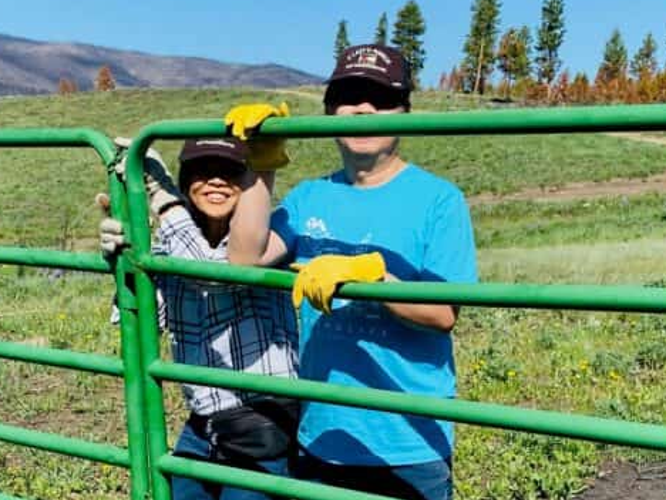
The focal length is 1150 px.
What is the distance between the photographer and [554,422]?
2.37 meters

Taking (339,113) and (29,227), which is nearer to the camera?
(339,113)

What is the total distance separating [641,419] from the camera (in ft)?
20.9

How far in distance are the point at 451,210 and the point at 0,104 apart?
73.3 meters

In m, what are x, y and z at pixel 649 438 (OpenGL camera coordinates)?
(0.62, -0.37, -2.25)

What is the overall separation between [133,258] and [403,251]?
0.71 m

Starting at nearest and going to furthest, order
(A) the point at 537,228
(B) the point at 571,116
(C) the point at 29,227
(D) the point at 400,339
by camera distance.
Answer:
(B) the point at 571,116 < (D) the point at 400,339 < (A) the point at 537,228 < (C) the point at 29,227

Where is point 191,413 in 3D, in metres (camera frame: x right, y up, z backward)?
(-0.41, -0.47, -3.30)

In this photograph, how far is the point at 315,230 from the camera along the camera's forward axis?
298 centimetres

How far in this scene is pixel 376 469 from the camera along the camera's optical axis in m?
2.94

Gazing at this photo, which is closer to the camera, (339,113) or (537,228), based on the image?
(339,113)

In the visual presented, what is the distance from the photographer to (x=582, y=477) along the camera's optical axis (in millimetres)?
5400

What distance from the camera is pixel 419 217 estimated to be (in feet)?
9.36

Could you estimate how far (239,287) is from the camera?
3.20 m

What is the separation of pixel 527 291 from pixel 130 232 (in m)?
1.12

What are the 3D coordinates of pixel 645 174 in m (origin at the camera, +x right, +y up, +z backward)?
(9.74, 2.33, -36.39)

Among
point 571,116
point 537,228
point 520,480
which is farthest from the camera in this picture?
point 537,228

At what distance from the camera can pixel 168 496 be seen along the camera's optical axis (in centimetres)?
310

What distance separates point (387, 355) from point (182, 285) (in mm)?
693

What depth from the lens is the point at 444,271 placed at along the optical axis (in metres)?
2.81

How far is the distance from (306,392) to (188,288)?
0.68 m

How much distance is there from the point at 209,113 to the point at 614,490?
53.5 meters

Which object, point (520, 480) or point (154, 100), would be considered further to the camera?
point (154, 100)
